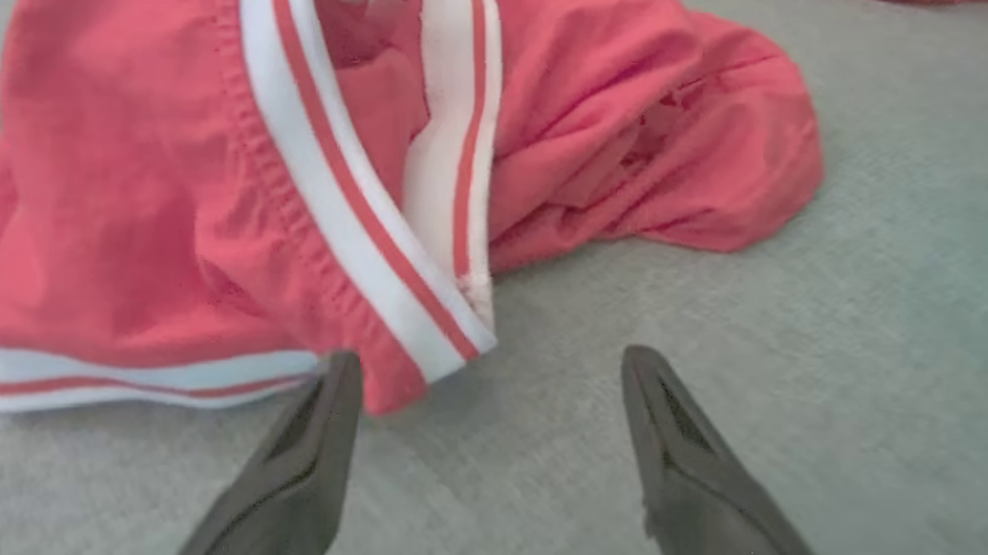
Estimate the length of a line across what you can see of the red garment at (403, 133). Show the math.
Physical size ≈ 22.6 cm
Edge pixels: (1, 132), (816, 135)
Apparent size = √((816 − 1)² + (135 − 132)²) = 815 px
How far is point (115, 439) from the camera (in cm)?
15.4
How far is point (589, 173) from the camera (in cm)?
18.5
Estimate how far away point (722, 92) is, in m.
0.211
